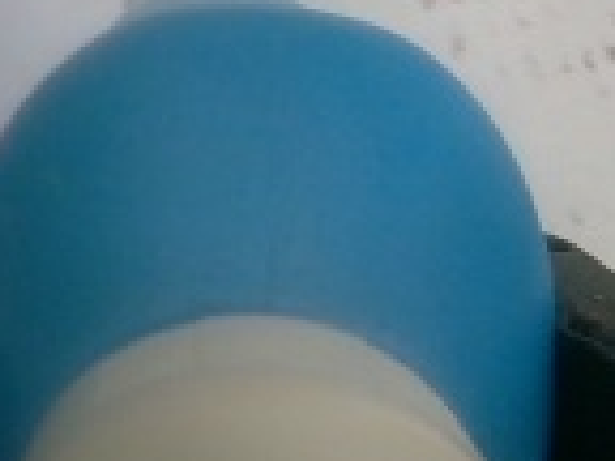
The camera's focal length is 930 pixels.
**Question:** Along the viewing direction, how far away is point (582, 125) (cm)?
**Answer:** Estimated at 41.1 cm.

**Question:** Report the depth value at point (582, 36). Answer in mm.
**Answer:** Its depth is about 403 mm.

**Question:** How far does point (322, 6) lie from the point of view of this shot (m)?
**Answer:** Close to 0.382 m.

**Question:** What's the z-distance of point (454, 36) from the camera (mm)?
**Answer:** Estimated at 394 mm.

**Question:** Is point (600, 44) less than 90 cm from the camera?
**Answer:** yes

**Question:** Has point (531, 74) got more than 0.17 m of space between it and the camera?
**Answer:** yes

